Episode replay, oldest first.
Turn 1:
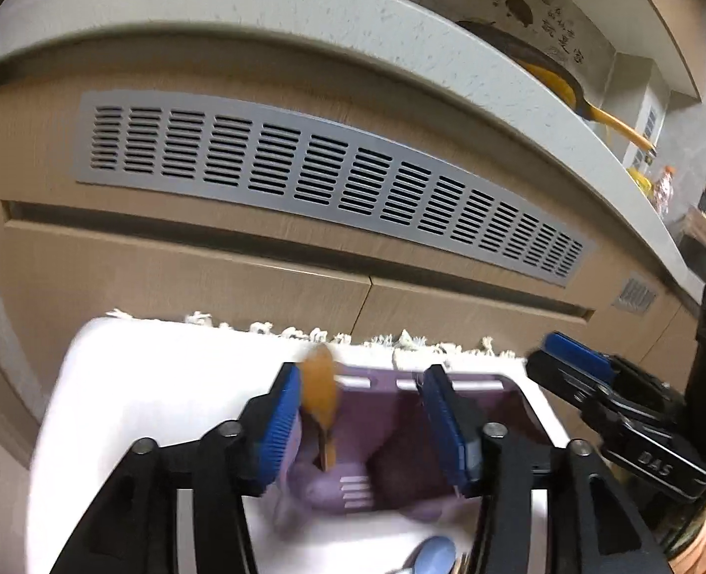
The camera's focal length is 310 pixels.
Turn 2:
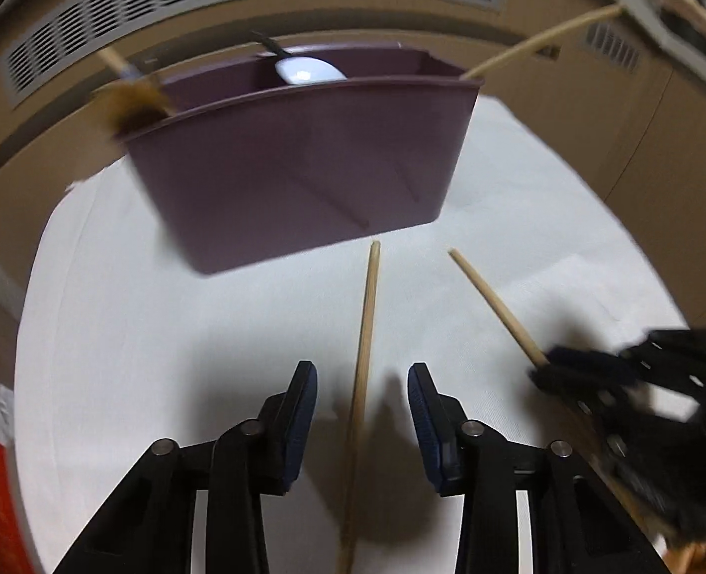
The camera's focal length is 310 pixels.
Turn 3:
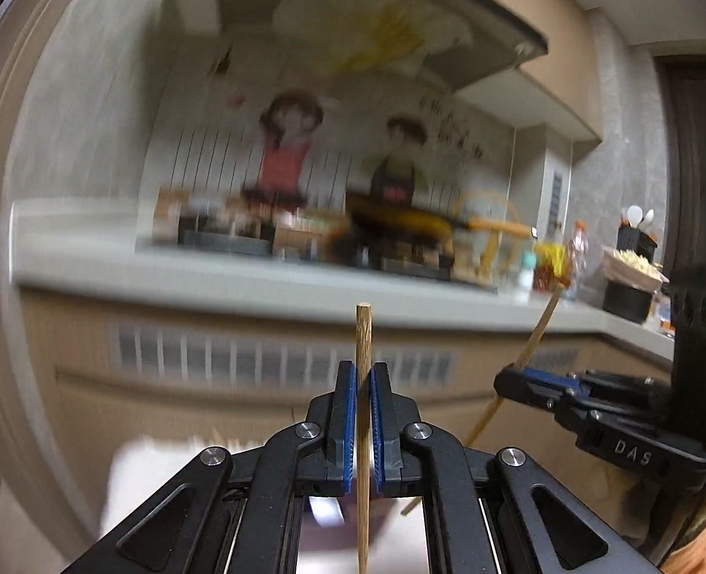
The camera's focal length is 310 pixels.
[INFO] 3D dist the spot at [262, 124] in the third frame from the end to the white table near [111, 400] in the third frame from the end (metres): 0.254
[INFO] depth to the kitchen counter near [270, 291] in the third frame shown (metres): 0.385
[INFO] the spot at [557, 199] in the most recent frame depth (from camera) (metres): 1.016
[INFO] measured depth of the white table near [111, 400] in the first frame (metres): 0.185
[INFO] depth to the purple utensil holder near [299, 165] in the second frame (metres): 0.140
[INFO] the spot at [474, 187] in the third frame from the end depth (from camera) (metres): 0.255
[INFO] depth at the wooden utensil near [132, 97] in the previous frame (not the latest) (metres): 0.078
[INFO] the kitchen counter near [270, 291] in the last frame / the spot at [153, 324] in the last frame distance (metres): 0.185
